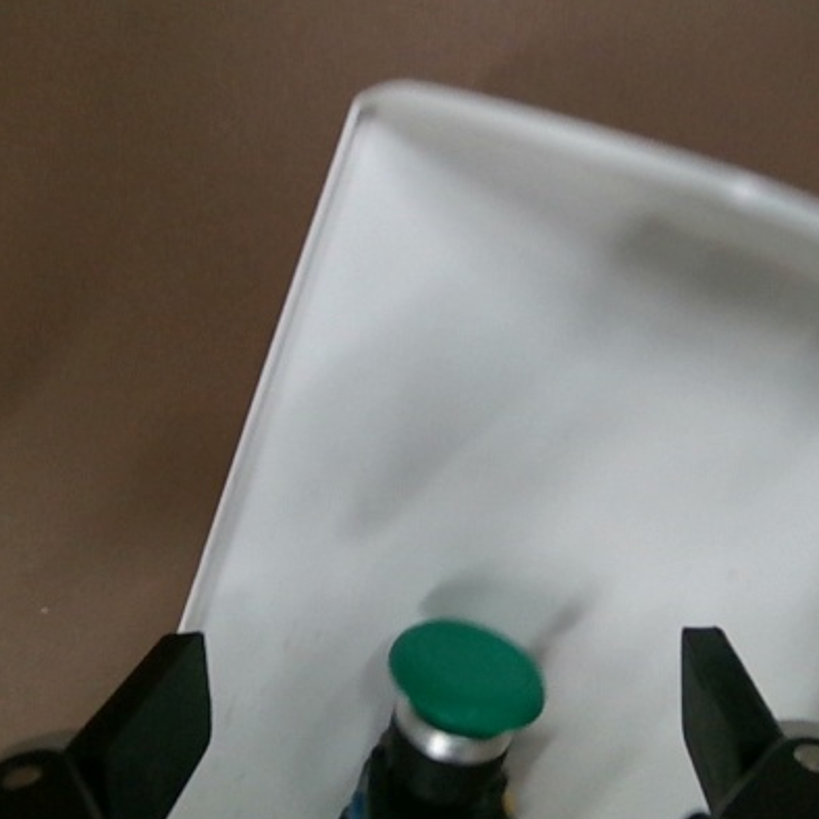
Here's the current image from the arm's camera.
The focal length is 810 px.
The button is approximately 3.9 cm in width.
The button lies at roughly 19.5 cm from the camera.
